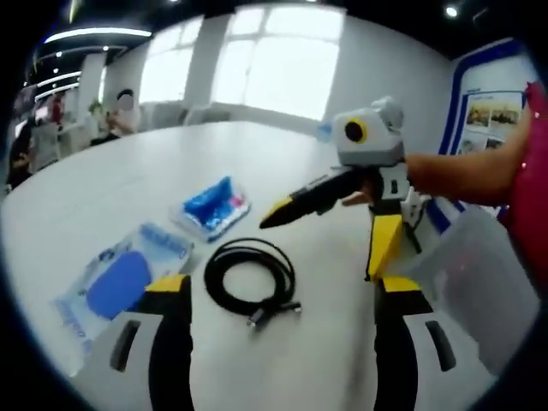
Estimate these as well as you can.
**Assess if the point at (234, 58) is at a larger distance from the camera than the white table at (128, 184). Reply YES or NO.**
YES

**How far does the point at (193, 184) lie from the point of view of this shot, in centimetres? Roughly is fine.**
Approximately 39 centimetres

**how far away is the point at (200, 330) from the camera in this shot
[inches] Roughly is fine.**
Approximately 5 inches

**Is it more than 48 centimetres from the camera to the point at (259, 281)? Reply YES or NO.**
NO

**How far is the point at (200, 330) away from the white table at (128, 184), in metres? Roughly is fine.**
Approximately 0.38 metres

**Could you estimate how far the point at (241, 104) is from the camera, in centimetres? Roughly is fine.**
Approximately 227 centimetres

